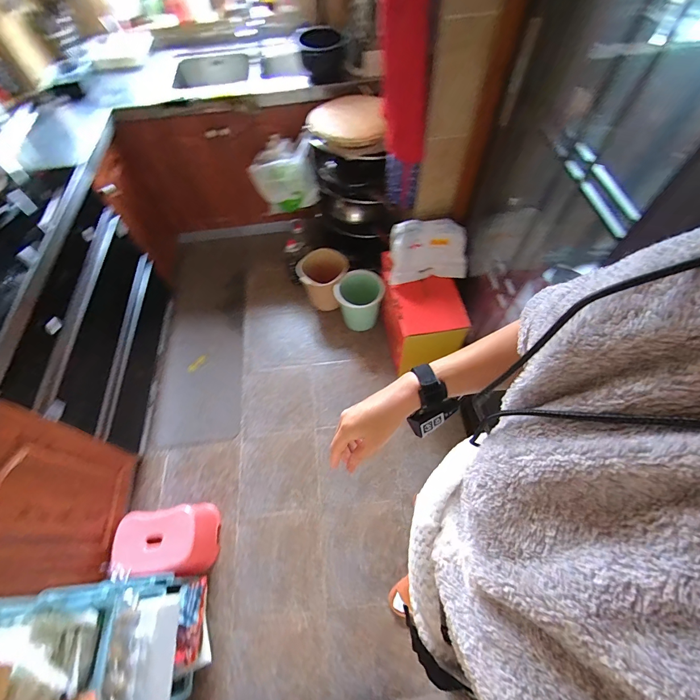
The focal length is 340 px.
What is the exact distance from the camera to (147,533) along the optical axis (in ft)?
3.900

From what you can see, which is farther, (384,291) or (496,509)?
(384,291)

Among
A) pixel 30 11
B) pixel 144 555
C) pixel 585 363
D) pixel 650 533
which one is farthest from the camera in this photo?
pixel 30 11

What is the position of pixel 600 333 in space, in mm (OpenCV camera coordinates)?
(152, -10, 208)

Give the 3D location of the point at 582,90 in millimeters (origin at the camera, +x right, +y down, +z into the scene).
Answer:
(892, -999, 1321)

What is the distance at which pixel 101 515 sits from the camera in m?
1.177

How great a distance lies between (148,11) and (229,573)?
240.5 cm

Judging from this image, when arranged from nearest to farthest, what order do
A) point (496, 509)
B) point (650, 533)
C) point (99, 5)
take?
point (650, 533) < point (496, 509) < point (99, 5)

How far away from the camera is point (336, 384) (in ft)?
5.420

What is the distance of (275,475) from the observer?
4.744 feet

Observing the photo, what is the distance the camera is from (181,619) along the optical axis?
3.555ft

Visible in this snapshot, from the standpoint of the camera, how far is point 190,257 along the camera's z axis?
1.794 meters

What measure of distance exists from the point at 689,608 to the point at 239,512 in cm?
146.9

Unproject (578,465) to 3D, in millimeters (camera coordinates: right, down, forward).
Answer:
(139, 70, 208)

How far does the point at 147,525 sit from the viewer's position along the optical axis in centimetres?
119.8

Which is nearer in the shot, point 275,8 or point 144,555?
point 144,555

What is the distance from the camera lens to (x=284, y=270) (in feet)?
6.823

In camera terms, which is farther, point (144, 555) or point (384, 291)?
point (384, 291)

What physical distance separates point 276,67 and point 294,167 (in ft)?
1.712

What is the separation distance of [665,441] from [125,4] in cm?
240.0

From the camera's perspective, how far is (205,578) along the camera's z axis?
1.175m

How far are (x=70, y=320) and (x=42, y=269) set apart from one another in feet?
0.557

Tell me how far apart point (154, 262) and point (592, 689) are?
192.4cm
